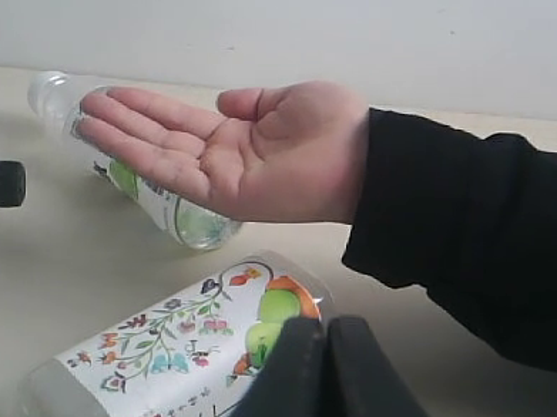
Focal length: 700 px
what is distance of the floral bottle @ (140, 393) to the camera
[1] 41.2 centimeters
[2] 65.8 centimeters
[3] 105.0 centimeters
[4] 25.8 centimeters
4

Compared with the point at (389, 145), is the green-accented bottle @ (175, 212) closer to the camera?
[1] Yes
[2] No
2

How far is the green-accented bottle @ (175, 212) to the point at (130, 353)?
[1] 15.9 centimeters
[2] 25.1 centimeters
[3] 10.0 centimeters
1

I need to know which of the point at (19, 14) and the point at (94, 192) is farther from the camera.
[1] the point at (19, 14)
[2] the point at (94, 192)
1

